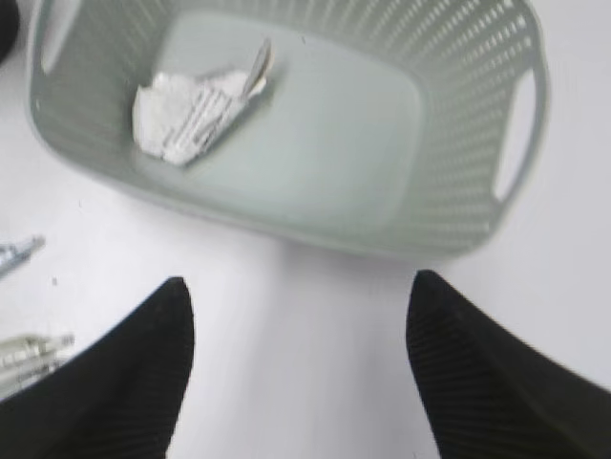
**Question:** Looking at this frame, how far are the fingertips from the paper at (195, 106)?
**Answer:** 181mm

